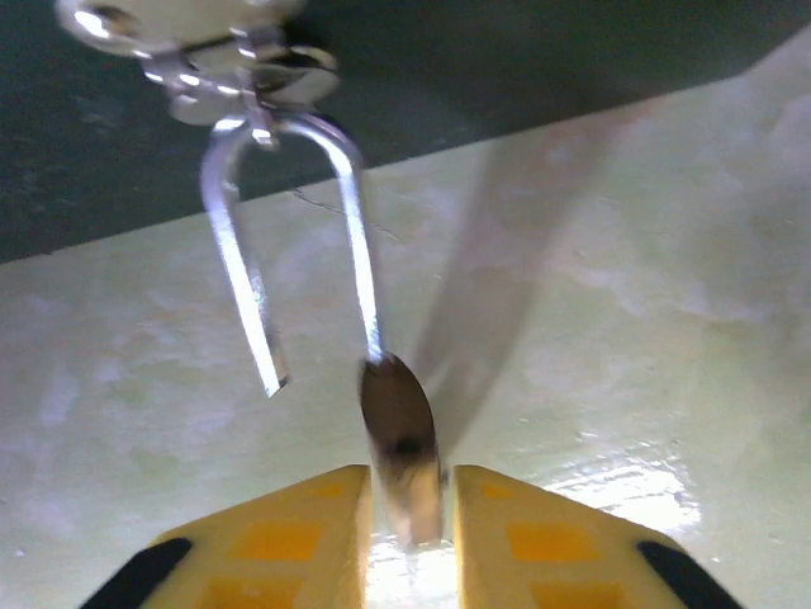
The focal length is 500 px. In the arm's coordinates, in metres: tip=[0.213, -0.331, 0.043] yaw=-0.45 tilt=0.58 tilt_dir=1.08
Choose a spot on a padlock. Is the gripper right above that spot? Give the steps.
Padlock: pixel (401, 432)
Going straight down, the gripper lands at: (410, 454)
Error right in the picture ≈ -0.002 m
Error up in the picture ≈ 0.005 m
Picture right, in the arm's axes = (cos(yaw), sin(yaw)) = (cos(-0.45), sin(-0.45)) = (0.900, -0.435)
Picture up, in the arm's axes = (-sin(yaw), cos(yaw)) = (0.435, 0.900)
Move = error right · picture right + error up · picture up = -0.002 · (0.900, -0.435) + 0.005 · (0.435, 0.900) = (0.000, 0.005) m
Target = tip + move = (0.213, -0.331) + (0.000, 0.005) = (0.213, -0.326) m
Length of the move = √(0.000² + 0.005²) = 0.005 m
Lined up (within 0.02 m)? 0.005 < 0.02, so yes
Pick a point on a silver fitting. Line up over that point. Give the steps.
Silver fitting: pixel (241, 64)
Going straight down, the gripper lands at: (410, 454)
Error right in the picture ≈ -0.023 m
Error up in the picture ≈ 0.057 m
Picture right, in the arm's axes = (cos(yaw), sin(yaw)) = (cos(-0.45), sin(-0.45)) = (0.900, -0.435)
Picture up, in the arm's axes = (-sin(yaw), cos(yaw)) = (0.435, 0.900)
Move = error right · picture right + error up · picture up = -0.023 · (0.900, -0.435) + 0.057 · (0.435, 0.900) = (0.004, 0.061) m
Target = tip + move = (0.213, -0.331) + (0.004, 0.061) = (0.217, -0.270) m
Length of the move = √(0.004² + 0.061²) = 0.061 m
Already lined up (within 0.02 m)? 0.061 ≥ 0.02, so no
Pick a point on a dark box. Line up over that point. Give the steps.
Dark box: pixel (532, 64)
Going straight down, the gripper lands at: (410, 454)
Error right in the picture ≈ 0.021 m
Error up in the picture ≈ 0.074 m
Picture right, in the arm's axes = (cos(yaw), sin(yaw)) = (cos(-0.45), sin(-0.45)) = (0.900, -0.435)
Picture up, in the arm's axes = (-sin(yaw), cos(yaw)) = (0.435, 0.900)
Move = error right · picture right + error up · picture up = 0.021 · (0.900, -0.435) + 0.074 · (0.435, 0.900) = (0.051, 0.057) m
Target = tip + move = (0.213, -0.331) + (0.051, 0.057) = (0.264, -0.274) m
Length of the move = √(0.051² + 0.057²) = 0.076 m
Already lined up (within 0.02 m)? 0.076 ≥ 0.02, so no
